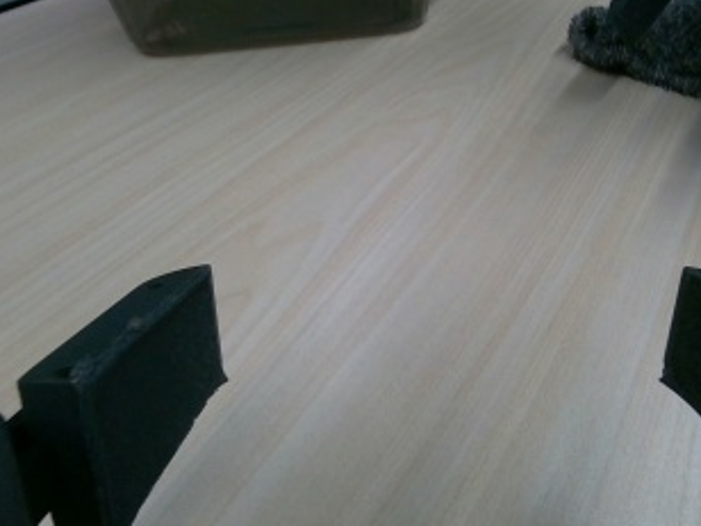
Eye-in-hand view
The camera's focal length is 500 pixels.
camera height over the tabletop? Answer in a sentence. It's 6 in up.
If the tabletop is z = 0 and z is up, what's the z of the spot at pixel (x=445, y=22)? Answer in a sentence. It's 0 in up.
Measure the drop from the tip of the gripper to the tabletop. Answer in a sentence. The drop is 2 in.
